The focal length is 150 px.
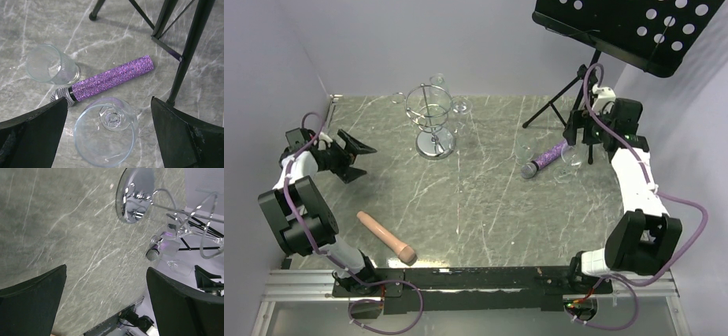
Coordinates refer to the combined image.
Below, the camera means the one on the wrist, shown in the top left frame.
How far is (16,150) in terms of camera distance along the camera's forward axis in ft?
0.24

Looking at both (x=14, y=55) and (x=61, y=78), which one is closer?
(x=61, y=78)

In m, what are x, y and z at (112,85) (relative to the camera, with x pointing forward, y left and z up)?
(0.320, 0.000, -0.004)

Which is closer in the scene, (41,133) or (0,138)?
(0,138)

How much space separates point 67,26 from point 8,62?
184mm

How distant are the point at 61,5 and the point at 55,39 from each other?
96 millimetres

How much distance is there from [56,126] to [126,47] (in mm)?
275

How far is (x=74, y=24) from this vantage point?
37.2cm

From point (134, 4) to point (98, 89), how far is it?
180 mm

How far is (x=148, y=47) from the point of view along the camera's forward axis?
1.136ft

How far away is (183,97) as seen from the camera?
1.073 feet

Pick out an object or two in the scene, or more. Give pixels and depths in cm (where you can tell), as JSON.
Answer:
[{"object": "clear tumbler", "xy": [52, 65]}, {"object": "purple glitter microphone", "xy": [111, 78], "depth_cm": 31.2}]

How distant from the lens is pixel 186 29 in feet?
1.11

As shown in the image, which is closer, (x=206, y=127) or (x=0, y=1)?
(x=206, y=127)

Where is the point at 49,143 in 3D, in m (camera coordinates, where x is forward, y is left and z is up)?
(0.109, 0.047, -0.044)

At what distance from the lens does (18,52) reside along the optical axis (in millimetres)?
383

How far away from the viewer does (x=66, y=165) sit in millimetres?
342

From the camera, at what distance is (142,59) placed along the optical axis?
0.31 meters
